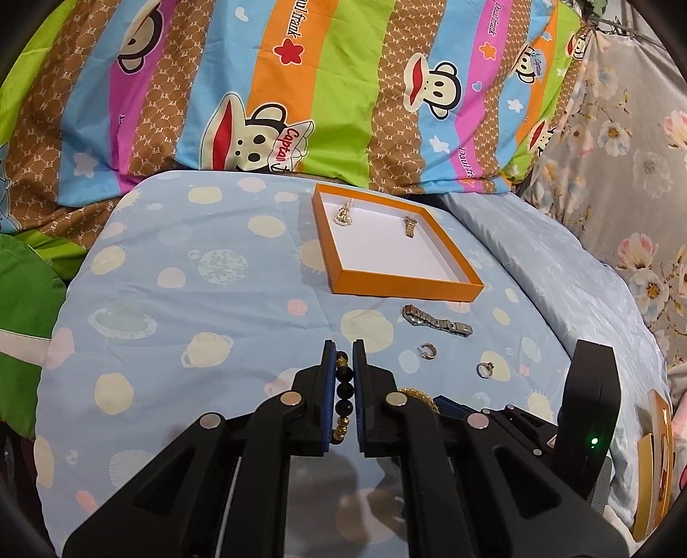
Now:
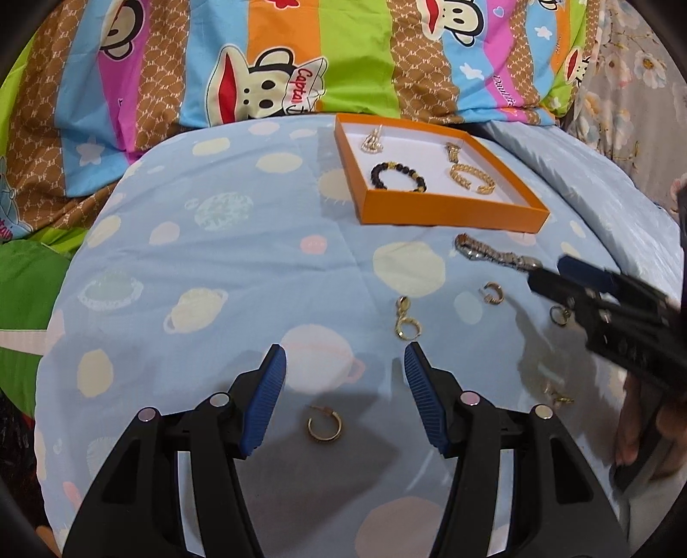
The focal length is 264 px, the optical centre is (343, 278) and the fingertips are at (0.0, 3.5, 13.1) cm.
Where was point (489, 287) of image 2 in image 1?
[425, 346]
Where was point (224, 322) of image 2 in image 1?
[232, 363]
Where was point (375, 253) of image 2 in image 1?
[342, 317]
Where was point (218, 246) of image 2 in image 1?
[222, 299]
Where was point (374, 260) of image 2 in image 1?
[341, 323]
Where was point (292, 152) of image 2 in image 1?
[277, 216]
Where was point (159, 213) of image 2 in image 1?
[164, 257]
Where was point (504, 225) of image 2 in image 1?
[444, 297]
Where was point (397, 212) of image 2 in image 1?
[360, 285]
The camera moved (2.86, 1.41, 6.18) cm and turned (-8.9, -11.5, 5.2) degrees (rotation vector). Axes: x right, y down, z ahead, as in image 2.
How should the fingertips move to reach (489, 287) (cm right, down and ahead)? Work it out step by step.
Match in image 1: (425, 346)
Lens distortion: too large to triangulate
Depth ≈ 17.7 cm
Right of the camera ≈ 11.0 cm
Down from the camera ≈ 0.6 cm
From the fingertips = (right, down, depth) - fingertips = (11.0, 0.6, 17.7) - (0.0, 3.5, 13.1) = (11.0, -2.9, 4.6) cm
Between the fingers? no
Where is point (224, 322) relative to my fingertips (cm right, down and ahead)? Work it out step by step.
Match in image 1: (232, 363)
Lens distortion: large, but it mostly cancels out here
With the camera's turn undone = (232, 363) rotated by (8.9, 11.5, -5.2) degrees = (299, 322)
Parallax in x = 299 - 224 = 75 px
Pixels from centre = 299 - 343 = -44 px
Depth = (focal length * move right - pixels from centre * move ahead) / parallax = (264 * 2.86 - (-44) * 6.18) / 75 = (755.04 - (-271.92)) / 75 = 1026.96 / 75 = 13.7 cm
Right of the camera ≈ -6.7 cm
Down from the camera ≈ 2.5 cm
From the fingertips = (right, down, depth) - fingertips = (-6.7, 2.5, 13.7) - (0.0, 3.5, 13.1) = (-6.7, -1.0, 0.6) cm
Between the fingers? no
